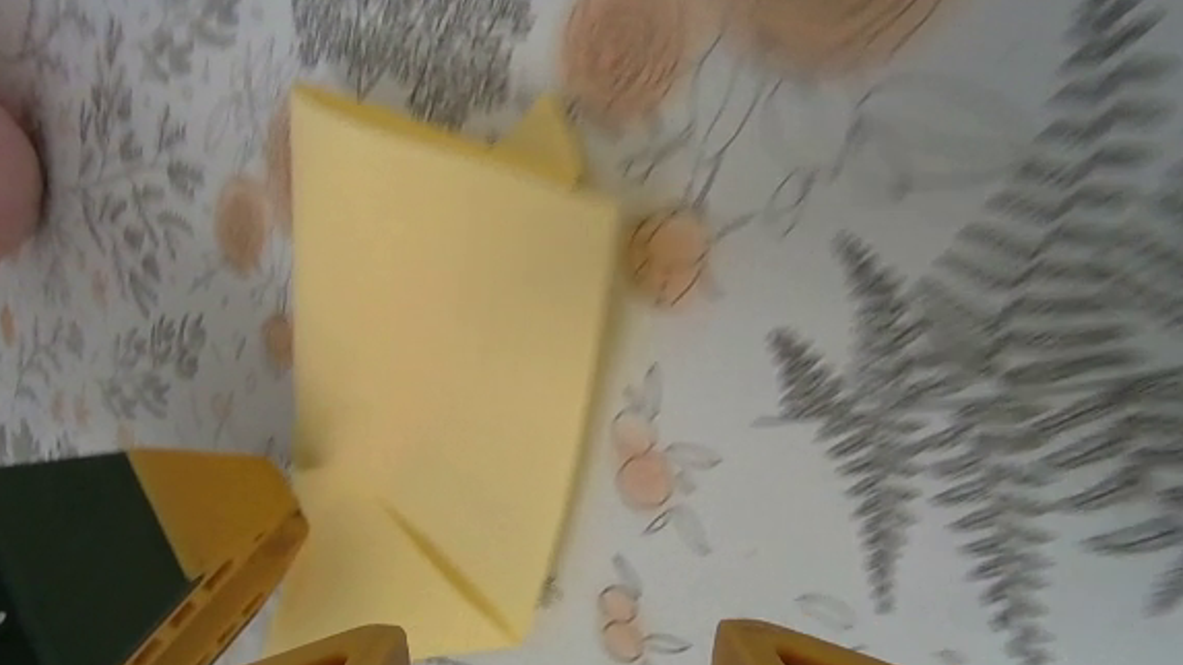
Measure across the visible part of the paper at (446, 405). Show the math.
True span ≈ 12.6 cm
Endpoints: (436, 656), (458, 134)
Span in pixels = √((458 − 436)² + (656 − 134)²) = 522 px
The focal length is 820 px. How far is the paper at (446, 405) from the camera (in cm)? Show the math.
Depth = focal length × true span / span in pixels = 820 × 12.6 / 522 = 19.8 cm
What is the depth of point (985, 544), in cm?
12.1
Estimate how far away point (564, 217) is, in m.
0.157
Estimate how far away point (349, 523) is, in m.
0.221
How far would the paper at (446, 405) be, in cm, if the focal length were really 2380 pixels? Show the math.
Depth = focal length × true span / span in pixels = 2380 × 12.6 / 522 = 57.4 cm
